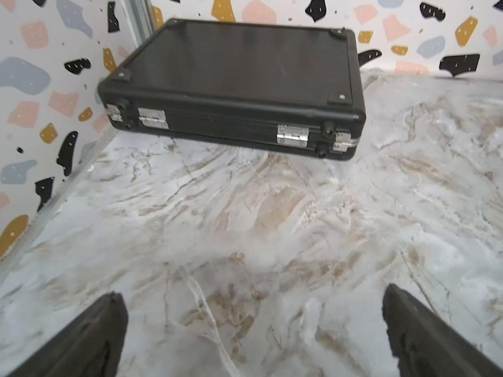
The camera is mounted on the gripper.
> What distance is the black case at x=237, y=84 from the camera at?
~29.5 cm
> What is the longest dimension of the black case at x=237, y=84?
~28.4 cm
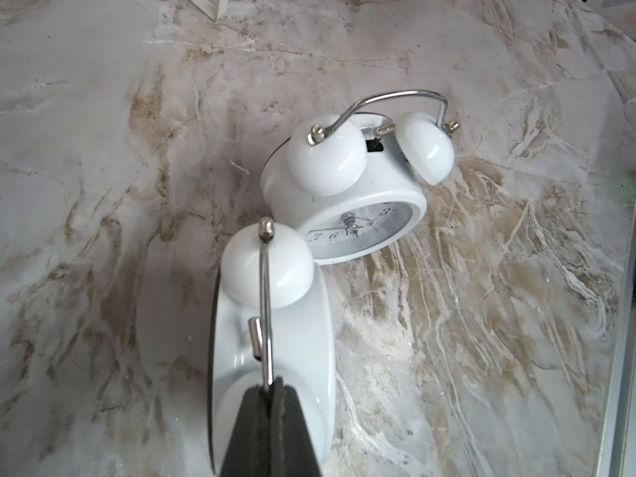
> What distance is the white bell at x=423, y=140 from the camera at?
~15.5 cm
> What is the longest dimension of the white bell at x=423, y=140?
~3.4 cm
